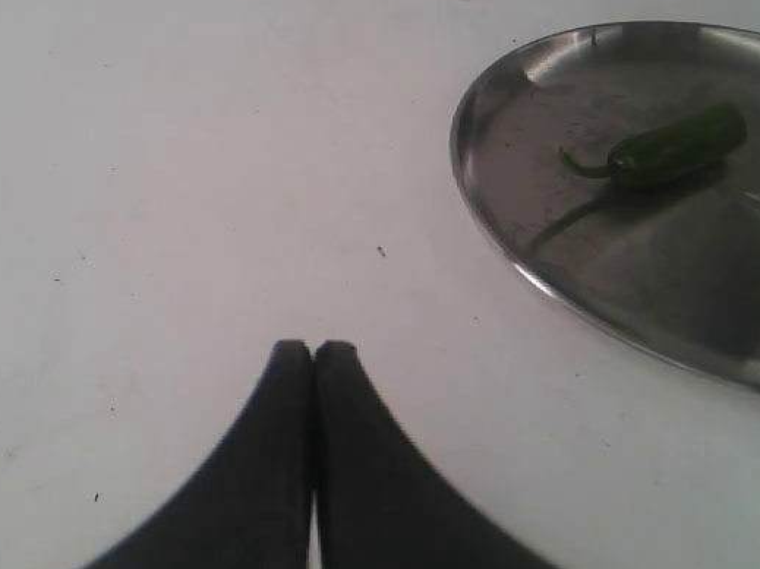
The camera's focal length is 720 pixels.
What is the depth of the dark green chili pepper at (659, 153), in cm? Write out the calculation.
True span ≈ 7.7 cm
Edges: (582, 175), (745, 129)
Span in pixels = sqrt((745 - 582)^2 + (175 - 129)^2) = 169 px
Depth = focal length * true span / span in pixels = 720 * 7.7 / 169 = 32.8 cm
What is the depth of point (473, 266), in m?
0.304
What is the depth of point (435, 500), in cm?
7.2
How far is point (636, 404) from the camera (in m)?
0.252
